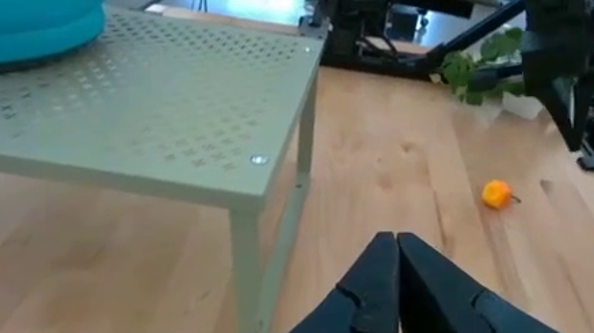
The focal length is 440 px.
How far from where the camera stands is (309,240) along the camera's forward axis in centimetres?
41.2

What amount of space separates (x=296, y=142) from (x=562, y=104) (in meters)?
0.297

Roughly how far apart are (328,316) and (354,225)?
372mm

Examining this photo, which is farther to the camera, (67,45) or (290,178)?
(290,178)

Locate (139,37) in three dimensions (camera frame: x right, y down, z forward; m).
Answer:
(-0.125, -0.104, 0.371)

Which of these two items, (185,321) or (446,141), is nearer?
(185,321)

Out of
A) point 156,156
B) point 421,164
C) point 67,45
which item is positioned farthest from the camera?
point 421,164

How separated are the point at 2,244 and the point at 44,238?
0.098 ft

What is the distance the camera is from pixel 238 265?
25.4 cm

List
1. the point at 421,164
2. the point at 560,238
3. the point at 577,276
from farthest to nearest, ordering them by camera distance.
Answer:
the point at 421,164, the point at 560,238, the point at 577,276

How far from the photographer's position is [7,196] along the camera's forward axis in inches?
17.20

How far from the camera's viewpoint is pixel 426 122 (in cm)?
61.2

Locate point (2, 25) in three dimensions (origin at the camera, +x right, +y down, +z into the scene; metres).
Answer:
(-0.169, -0.082, 0.275)

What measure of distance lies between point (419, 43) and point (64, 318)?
2.473 ft

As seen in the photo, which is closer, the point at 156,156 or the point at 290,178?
the point at 156,156

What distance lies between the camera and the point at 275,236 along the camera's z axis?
0.412m

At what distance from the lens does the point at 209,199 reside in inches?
8.92

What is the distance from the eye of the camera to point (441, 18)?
107.9cm

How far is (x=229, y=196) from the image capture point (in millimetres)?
223

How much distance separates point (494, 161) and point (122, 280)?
1.453 ft

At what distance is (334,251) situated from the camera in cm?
40.2

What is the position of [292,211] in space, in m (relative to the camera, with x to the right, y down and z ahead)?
(-0.004, 0.045, 0.441)

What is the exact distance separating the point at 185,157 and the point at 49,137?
72 millimetres
